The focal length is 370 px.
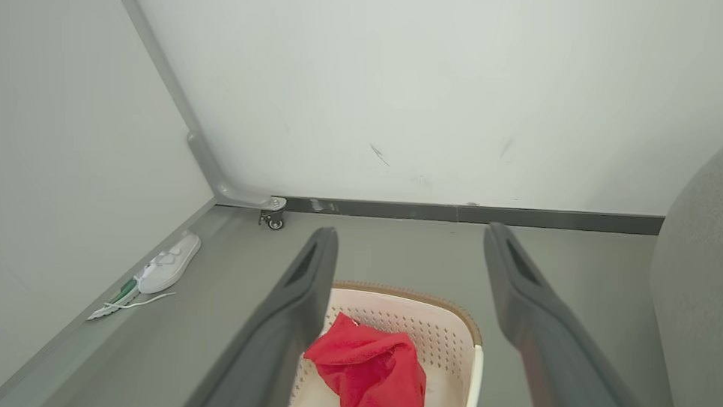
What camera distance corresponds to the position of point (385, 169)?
30.96 inches

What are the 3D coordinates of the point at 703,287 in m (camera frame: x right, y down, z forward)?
(0.311, 0.076, 0.303)

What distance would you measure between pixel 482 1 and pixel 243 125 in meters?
0.555

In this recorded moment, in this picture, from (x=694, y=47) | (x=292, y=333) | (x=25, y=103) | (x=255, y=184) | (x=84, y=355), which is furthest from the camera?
(x=255, y=184)

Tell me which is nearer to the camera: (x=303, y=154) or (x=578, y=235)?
(x=578, y=235)

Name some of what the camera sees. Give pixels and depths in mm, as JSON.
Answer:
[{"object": "basket", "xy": [461, 330], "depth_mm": 440}, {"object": "garment", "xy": [375, 398], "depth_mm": 435}]

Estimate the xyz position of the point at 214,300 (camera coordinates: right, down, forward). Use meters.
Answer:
(-0.298, 0.199, 0.769)

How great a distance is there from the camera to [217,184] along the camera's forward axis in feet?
3.081

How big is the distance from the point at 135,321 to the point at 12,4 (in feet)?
1.901

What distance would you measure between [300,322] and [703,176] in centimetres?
48.1

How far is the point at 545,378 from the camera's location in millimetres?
61

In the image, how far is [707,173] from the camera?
35.6 centimetres

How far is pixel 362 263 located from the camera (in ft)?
2.502

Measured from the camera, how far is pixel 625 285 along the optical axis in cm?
58.1

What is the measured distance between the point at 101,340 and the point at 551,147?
0.929 m

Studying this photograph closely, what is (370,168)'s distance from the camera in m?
0.801

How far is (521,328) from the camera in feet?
0.244

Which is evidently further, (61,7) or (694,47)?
(61,7)
